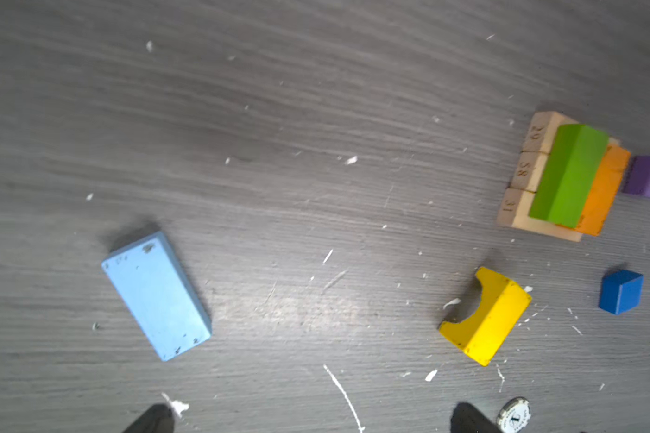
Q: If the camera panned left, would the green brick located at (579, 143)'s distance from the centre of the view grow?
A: yes
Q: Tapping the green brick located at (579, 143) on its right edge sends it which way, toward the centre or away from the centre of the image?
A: toward the centre
